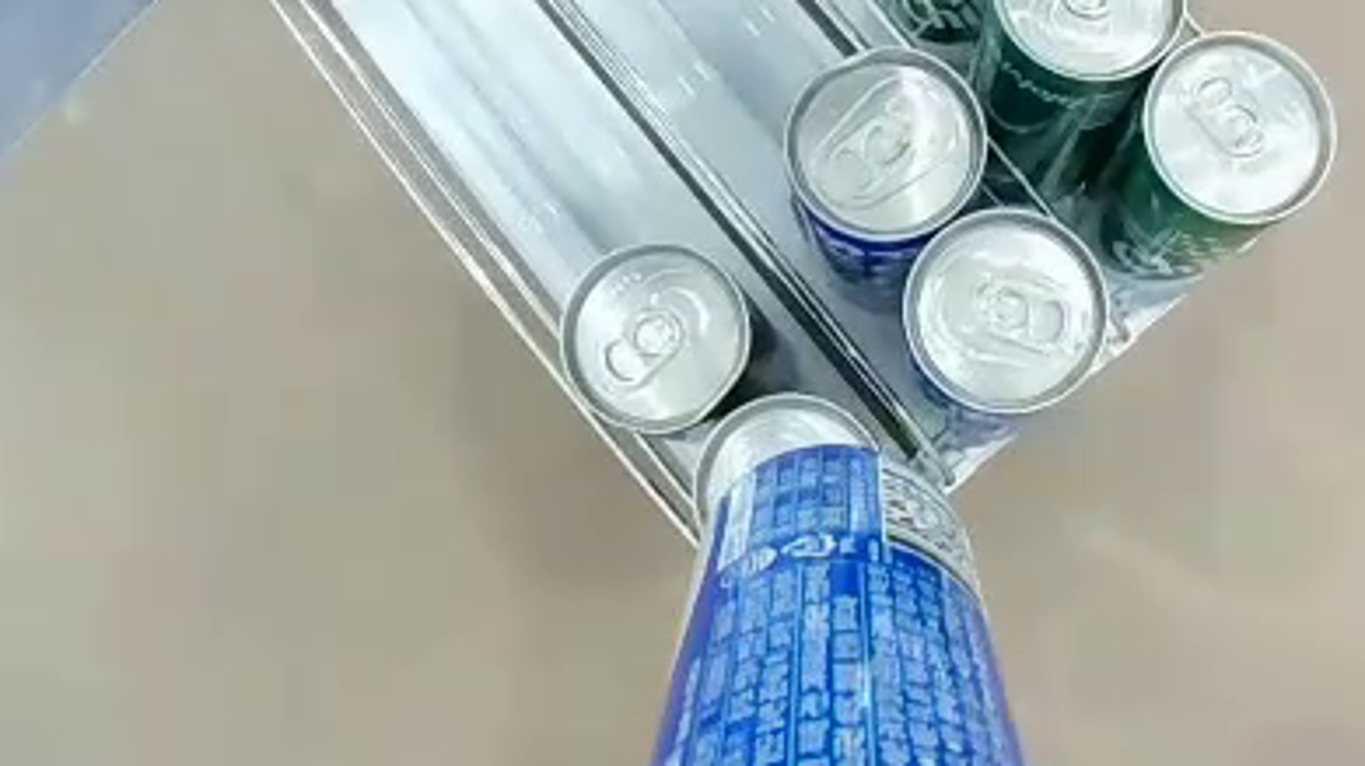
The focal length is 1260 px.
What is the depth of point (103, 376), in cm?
46.9
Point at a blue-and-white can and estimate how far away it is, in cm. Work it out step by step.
Location: (883, 134)
Edges: (812, 238), (948, 68)
Size in the image = √((948 - 812)² + (238 - 68)²) = 218 px
Physical size ≈ 5.6 cm
Depth = focal length · physical size / size in the image = 1260 · 5.6 / 218 = 32.4 cm
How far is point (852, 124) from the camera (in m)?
0.31
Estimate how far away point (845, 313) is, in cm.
44.7
